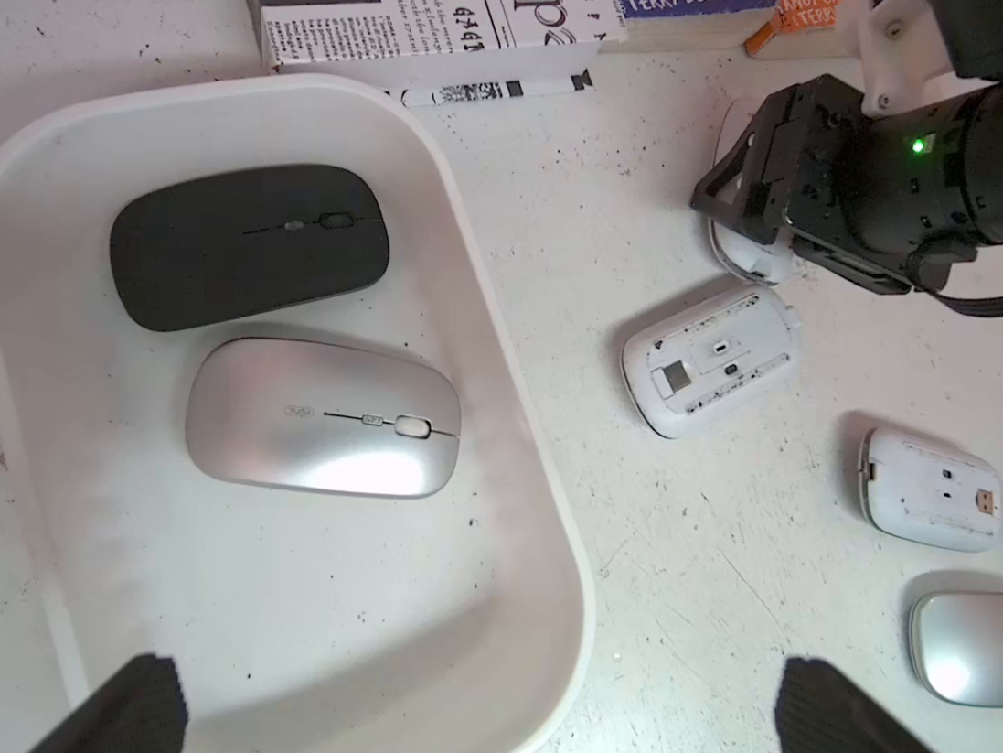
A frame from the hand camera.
The silver mouse at (304, 415) lands on which side, right or left, if the image is flipped side-to-side? Answer: right
If the camera pans right, will the black mouse at (237, 244) drift toward the middle of the frame? Answer: no
If you guide a person facing the camera toward the black mouse at (237, 244) by clock directions, with 12 straight ahead, is it closer to 3 o'clock or 9 o'clock? Answer: 3 o'clock
